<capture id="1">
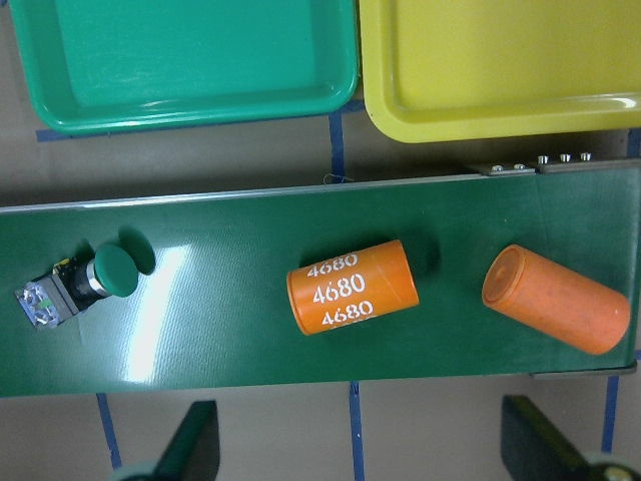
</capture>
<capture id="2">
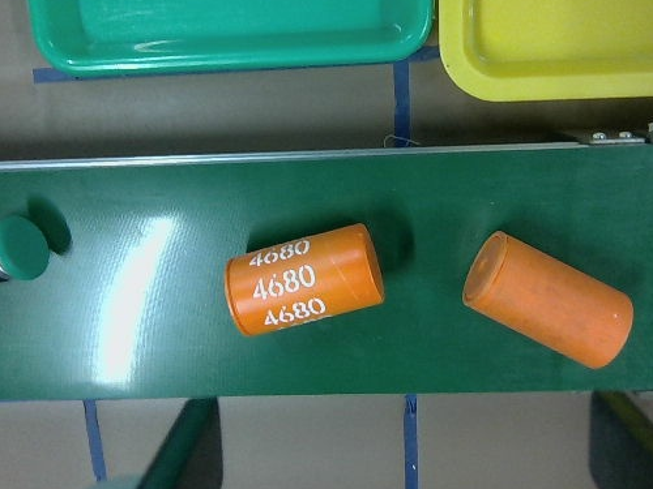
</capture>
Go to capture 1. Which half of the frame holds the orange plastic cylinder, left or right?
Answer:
right
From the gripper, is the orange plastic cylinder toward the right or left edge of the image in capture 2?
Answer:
right
